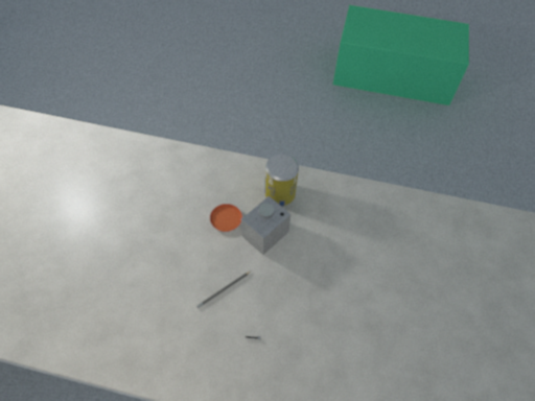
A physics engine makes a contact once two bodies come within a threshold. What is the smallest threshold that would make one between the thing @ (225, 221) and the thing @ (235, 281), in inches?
4
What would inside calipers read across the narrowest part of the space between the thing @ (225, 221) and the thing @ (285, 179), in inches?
3
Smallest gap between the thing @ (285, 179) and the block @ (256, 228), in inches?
1
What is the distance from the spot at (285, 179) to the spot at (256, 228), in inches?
5
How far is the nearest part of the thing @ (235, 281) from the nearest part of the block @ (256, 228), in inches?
2
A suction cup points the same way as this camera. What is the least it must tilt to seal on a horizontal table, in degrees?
34
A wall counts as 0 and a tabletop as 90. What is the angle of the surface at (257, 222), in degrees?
88
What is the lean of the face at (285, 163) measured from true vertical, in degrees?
90
